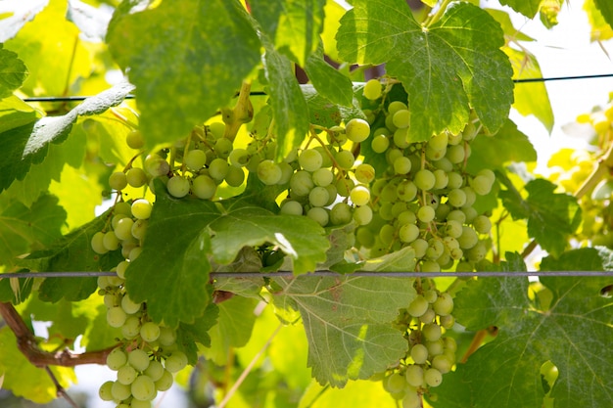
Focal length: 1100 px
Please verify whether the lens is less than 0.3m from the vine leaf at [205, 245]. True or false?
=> false
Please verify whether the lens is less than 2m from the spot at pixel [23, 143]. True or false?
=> true
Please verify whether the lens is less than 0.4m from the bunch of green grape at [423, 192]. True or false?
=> false
